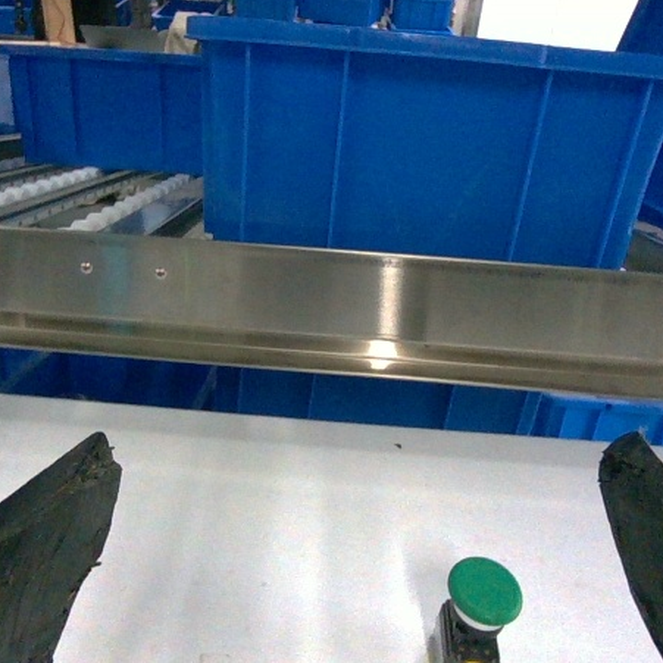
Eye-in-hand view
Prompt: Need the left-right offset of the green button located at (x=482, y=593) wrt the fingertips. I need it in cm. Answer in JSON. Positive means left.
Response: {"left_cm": -7.9}

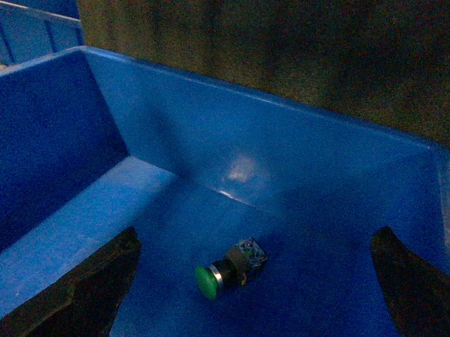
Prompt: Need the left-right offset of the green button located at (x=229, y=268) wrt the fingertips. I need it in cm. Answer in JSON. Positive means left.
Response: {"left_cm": 1.1}

